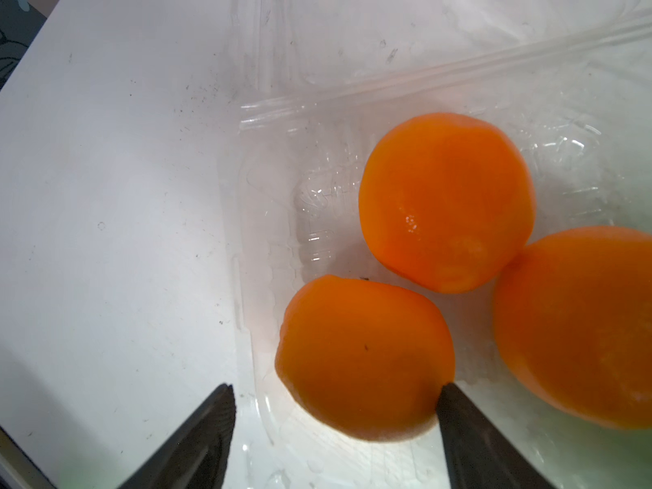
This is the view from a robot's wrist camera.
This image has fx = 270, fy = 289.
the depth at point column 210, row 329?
18.1 cm.
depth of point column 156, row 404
18.1 cm.
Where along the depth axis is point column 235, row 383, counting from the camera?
17.3 cm.
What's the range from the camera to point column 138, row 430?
18.1 cm.
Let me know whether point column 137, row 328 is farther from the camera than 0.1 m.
Yes.
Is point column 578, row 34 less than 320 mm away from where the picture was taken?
Yes.
